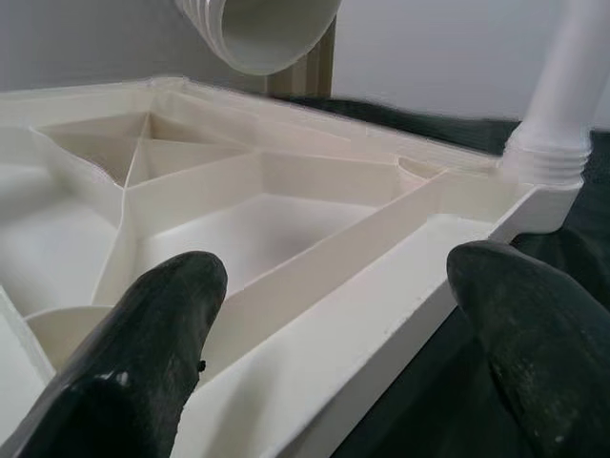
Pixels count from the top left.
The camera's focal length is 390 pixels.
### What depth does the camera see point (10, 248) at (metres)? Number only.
0.197

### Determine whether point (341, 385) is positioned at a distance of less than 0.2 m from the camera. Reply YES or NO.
YES

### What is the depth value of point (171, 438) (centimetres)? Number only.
6.4

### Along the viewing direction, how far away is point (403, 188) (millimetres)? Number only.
241

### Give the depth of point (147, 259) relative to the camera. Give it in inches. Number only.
7.8

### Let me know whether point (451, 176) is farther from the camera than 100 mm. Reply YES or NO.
YES

